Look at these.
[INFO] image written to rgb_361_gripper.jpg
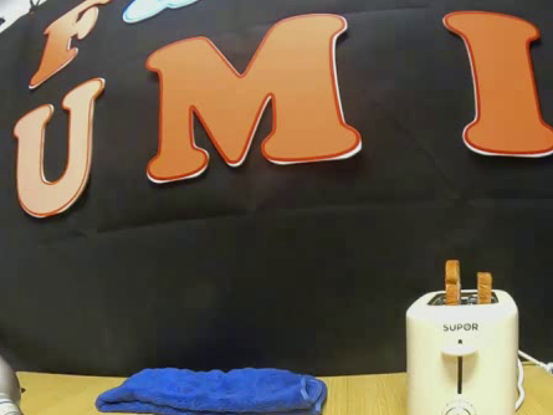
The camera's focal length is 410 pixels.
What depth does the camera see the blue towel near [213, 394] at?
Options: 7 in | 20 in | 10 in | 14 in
20 in

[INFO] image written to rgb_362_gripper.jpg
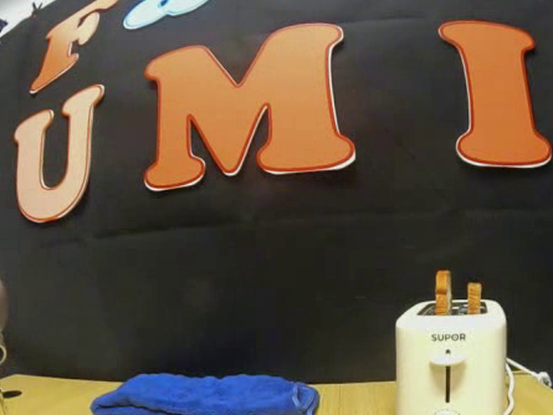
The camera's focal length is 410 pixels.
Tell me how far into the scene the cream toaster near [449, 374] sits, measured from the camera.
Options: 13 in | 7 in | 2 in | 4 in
13 in

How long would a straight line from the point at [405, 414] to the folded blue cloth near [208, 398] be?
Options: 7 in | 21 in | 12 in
12 in

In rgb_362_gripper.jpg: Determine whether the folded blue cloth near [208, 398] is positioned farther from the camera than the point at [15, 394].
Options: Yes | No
No

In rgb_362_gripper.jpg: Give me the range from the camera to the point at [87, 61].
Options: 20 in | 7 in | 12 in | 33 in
33 in

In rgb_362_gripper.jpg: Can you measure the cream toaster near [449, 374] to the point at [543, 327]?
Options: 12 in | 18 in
12 in

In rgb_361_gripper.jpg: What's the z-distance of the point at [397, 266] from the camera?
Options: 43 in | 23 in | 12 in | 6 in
23 in

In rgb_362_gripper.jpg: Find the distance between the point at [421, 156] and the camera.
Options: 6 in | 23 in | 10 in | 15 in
23 in

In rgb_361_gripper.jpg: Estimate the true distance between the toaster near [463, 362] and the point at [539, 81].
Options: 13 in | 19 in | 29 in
19 in

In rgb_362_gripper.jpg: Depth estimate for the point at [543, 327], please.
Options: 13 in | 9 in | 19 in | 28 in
19 in

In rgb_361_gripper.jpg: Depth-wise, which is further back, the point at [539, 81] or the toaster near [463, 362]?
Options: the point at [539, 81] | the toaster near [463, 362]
the point at [539, 81]

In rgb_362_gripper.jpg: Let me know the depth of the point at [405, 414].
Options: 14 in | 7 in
14 in

